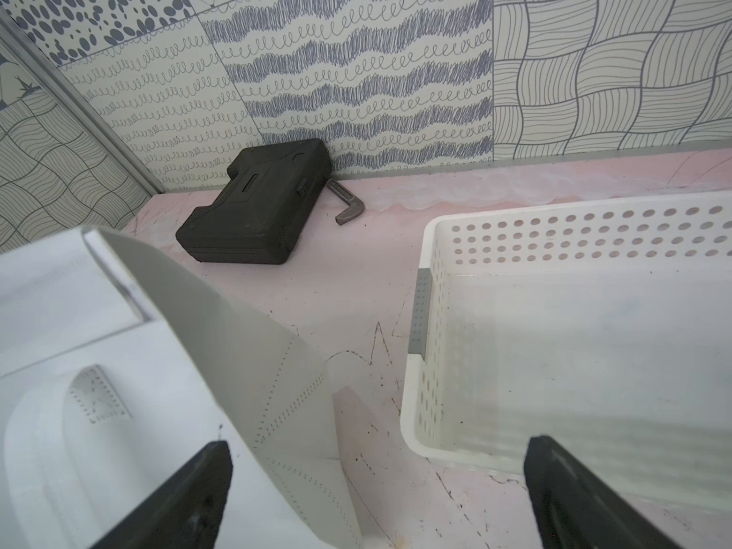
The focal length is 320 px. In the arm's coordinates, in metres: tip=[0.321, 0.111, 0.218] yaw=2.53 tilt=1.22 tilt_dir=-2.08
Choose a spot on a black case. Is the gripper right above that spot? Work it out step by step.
Black case: pixel (256, 205)
Where the gripper would land: (445, 535)
Offset right in the image ≈ -0.226 m
Offset up in the image ≈ 0.369 m
Image right, in the arm's axes = (cos(yaw), sin(yaw)) = (cos(2.53), sin(2.53)) = (-0.819, 0.574)
Image up, in the arm's axes = (-sin(yaw), cos(yaw)) = (-0.574, -0.819)
Move = offset right × image right + offset up × image up = -0.226 × (-0.819, 0.574) + 0.369 × (-0.574, -0.819) = (-0.027, -0.432) m
Target = tip + move = (0.321, 0.111) + (-0.027, -0.432) = (0.294, -0.321) m
Distance to move = √((-0.027)² + (-0.432)²) = 0.433 m
Lined up (within 0.02 m)? 0.433 ≥ 0.02, so no
